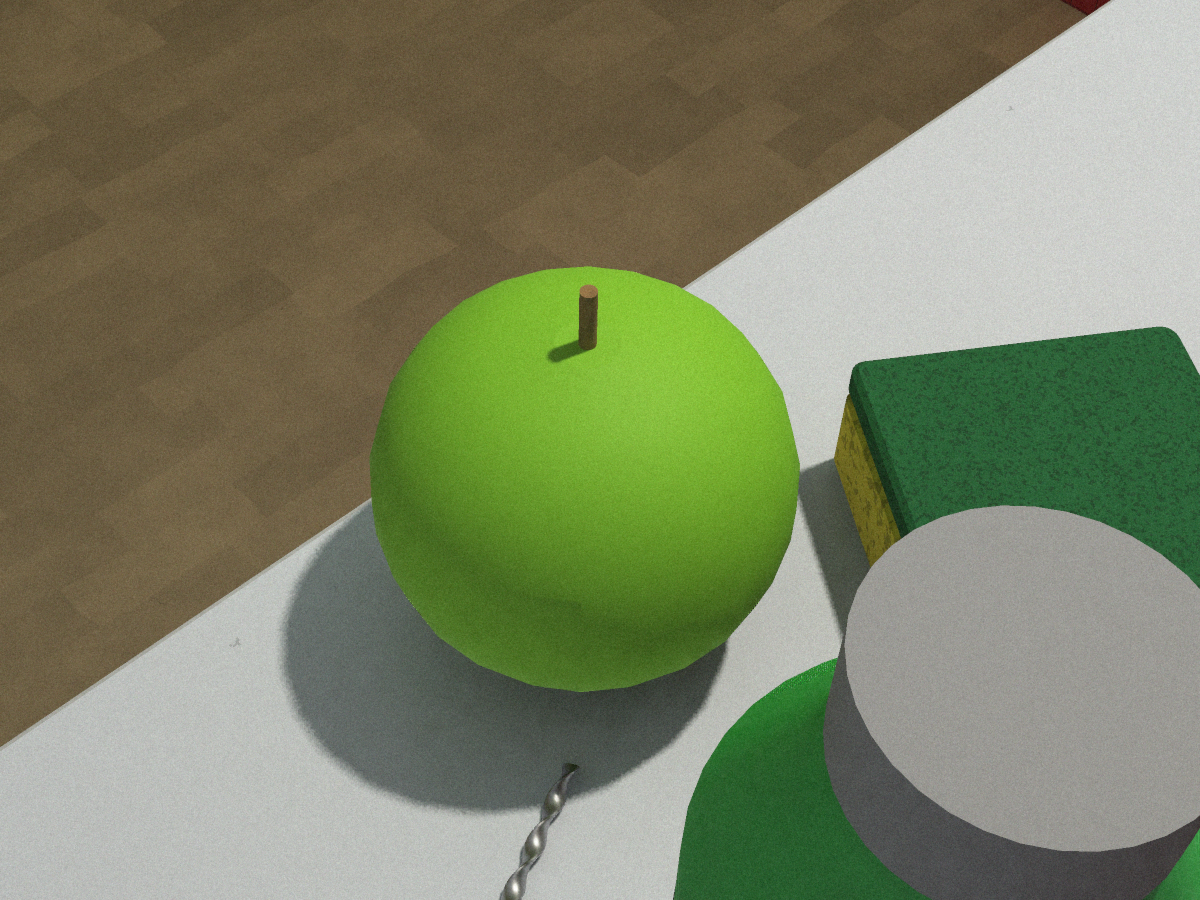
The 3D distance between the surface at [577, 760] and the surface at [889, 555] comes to 132mm.
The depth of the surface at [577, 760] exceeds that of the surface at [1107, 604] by 126mm.
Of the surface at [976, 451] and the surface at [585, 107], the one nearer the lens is the surface at [976, 451].
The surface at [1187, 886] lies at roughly 135mm from the camera.
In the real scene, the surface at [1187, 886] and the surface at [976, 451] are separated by 131mm, point to point.
